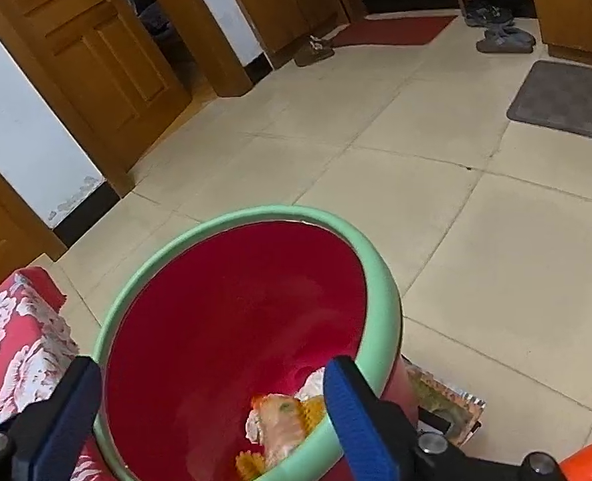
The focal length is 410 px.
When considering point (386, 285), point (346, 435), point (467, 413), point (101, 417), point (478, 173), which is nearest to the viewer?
point (346, 435)

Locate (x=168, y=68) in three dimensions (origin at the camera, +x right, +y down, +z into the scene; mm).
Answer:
(-756, -1095, 2339)

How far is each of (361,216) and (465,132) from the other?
18.14 inches

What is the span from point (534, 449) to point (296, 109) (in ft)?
5.204

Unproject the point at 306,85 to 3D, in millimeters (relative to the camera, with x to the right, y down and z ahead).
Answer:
(76, -759, 1938)

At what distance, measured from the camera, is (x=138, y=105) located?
7.045 feet

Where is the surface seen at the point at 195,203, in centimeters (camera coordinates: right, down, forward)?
(-37.8, -14.4, 152.5)

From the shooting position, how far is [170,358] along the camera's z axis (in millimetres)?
366

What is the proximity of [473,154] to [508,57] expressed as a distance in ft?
2.320

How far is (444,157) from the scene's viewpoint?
115.3 cm

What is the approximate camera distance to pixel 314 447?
18.0 cm

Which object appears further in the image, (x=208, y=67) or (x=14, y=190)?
(x=208, y=67)

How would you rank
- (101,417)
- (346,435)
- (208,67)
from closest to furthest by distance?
(346,435)
(101,417)
(208,67)

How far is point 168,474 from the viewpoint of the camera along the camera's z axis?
274 mm

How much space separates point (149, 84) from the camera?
220.7 centimetres

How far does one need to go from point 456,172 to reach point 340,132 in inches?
20.99

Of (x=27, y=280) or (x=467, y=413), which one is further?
(x=27, y=280)

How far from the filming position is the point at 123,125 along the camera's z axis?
205.9 centimetres

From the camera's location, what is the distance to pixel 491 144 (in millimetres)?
1105

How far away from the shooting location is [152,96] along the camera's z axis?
2.238m

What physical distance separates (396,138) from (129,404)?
1215mm

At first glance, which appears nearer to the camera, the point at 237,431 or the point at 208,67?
the point at 237,431

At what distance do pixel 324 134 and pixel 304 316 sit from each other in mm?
1205
